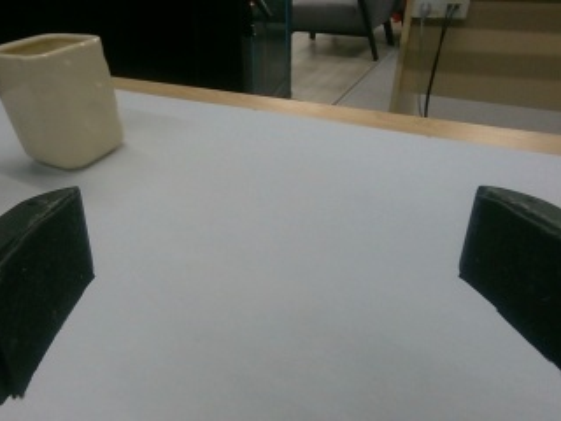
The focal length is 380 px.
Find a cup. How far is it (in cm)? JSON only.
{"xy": [48, 71], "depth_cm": 31.3}
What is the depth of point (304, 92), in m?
2.57
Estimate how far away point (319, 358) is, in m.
0.20
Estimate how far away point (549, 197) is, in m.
0.29
